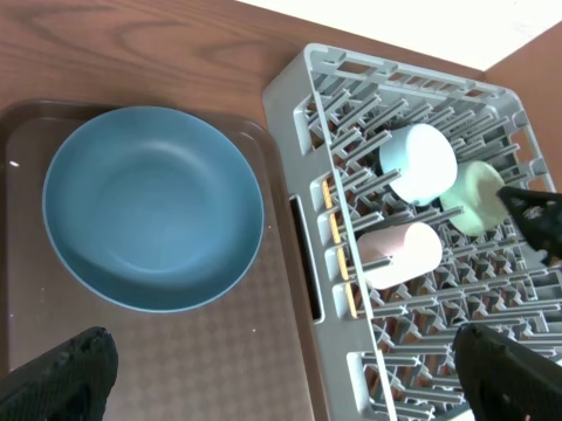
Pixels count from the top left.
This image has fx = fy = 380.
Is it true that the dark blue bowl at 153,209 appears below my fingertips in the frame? No.
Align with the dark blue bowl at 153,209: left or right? Left, that's it.
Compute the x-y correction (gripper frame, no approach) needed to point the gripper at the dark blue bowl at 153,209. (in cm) It's 13.4 centimeters to the left and 10.1 centimeters down.
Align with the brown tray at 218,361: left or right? Left, that's it.
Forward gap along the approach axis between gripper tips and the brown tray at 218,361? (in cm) Looks like 20.7 centimeters.
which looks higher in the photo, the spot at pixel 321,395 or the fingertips In the photo, the fingertips appear higher than the spot at pixel 321,395.
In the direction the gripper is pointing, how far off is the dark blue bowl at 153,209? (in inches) Estimated 11.2 inches.
